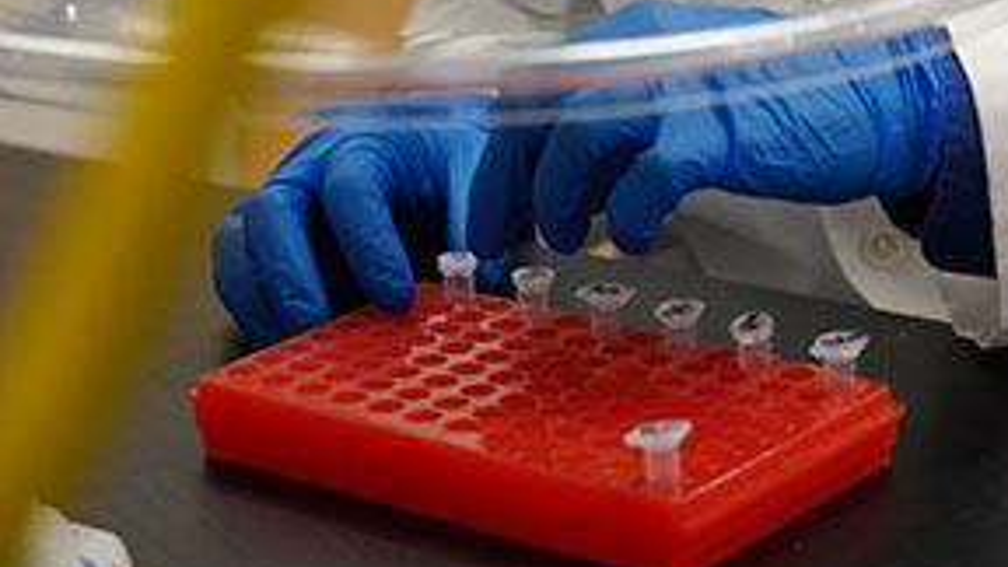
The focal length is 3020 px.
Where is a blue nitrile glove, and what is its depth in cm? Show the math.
Pixel: (715, 138)
Edge pixels: (474, 187), (939, 92)
Size in pixels = √((939 - 474)² + (187 - 92)²) = 475 px
Real size ≈ 15.9 cm
Depth = focal length · real size / size in pixels = 3020 · 15.9 / 475 = 101.1 cm
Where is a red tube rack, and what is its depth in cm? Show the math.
Pixel: (547, 432)
Edge pixels: (190, 397), (883, 460)
Size in pixels = √((883 - 190)² + (460 - 397)²) = 696 px
Real size ≈ 21.4 cm
Depth = focal length · real size / size in pixels = 3020 · 21.4 / 696 = 92.9 cm
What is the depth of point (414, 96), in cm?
68.2
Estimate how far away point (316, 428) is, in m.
0.94
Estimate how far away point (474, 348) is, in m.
0.99
